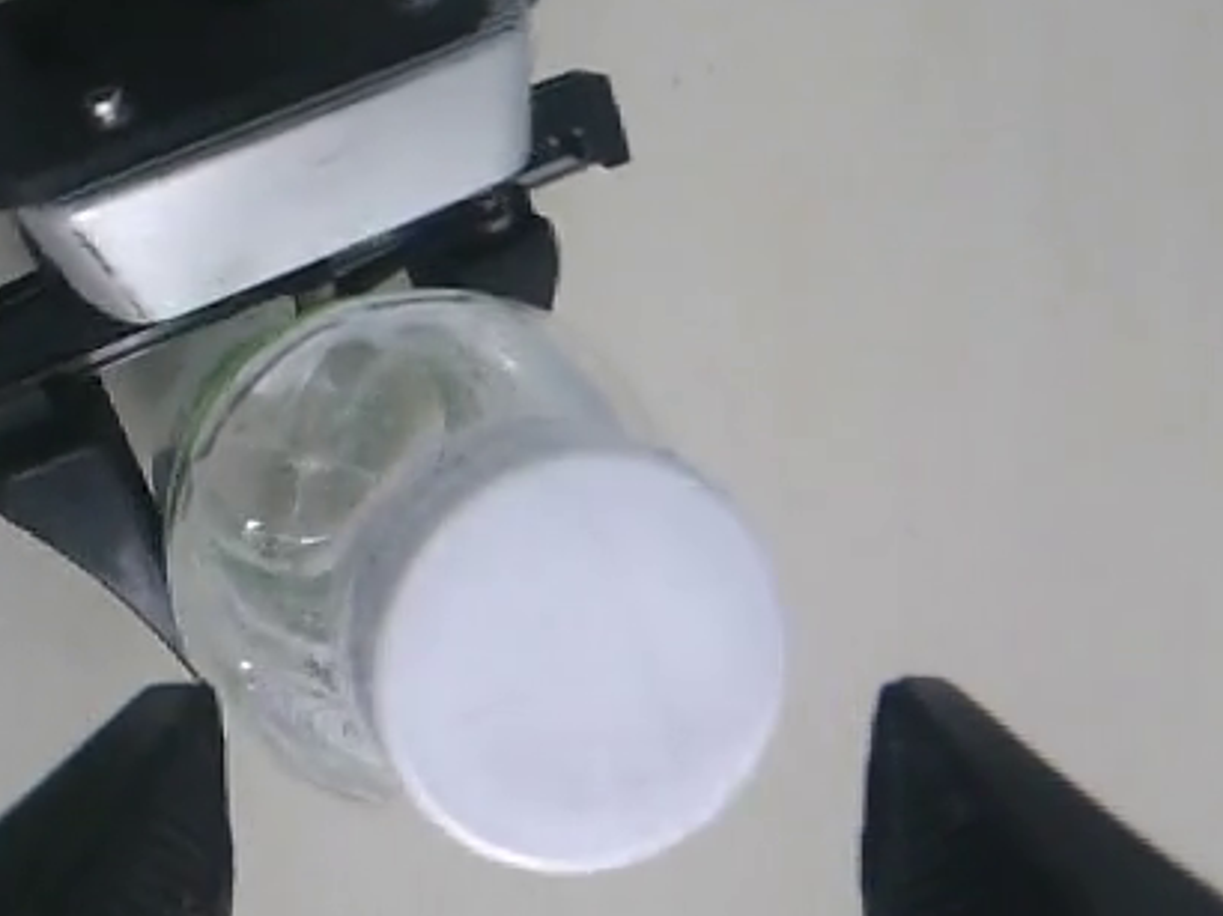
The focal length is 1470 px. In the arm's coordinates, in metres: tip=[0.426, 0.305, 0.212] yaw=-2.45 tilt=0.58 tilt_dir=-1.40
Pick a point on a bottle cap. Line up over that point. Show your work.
Bottle cap: at (571, 660)
Going straight down, the gripper lands at: (522, 784)
Error right in the image ≈ 0.005 m
Error up in the image ≈ 0.010 m
Image right, in the arm's axes = (cos(yaw), sin(yaw)) = (cos(-2.45), sin(-2.45)) = (-0.770, -0.638)
Image up, in the arm's axes = (-sin(yaw), cos(yaw)) = (0.638, -0.770)
Move = error right × image right + error up × image up = 0.005 × (-0.770, -0.638) + 0.010 × (0.638, -0.770) = (0.003, -0.011) m
Goal = tip + move = (0.426, 0.305) + (0.003, -0.011) = (0.429, 0.294) m
Length of the move = √(0.003² + (-0.011)²) = 0.011 m
Lined up before the move (within 0.02 m)? 0.011 < 0.02, so yes
